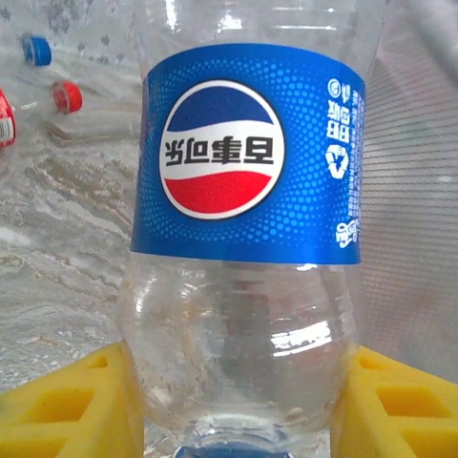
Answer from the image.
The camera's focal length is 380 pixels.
What gripper opening do I need for the blue cap at pixel column 35, row 47?
27 mm

Straight-line distance, the blue cap at pixel column 35, row 47 to the blue-labelled bottle at pixel column 239, row 288?
426 mm

nearer the camera? the blue-labelled bottle at pixel column 239, row 288 or the blue cap at pixel column 35, row 47
the blue-labelled bottle

